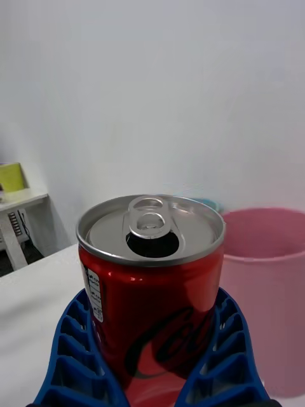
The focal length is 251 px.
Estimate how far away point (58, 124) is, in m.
1.064
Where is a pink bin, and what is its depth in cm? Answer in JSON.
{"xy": [270, 280], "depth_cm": 28.0}
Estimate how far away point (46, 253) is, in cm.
253.3
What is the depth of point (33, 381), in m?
0.443
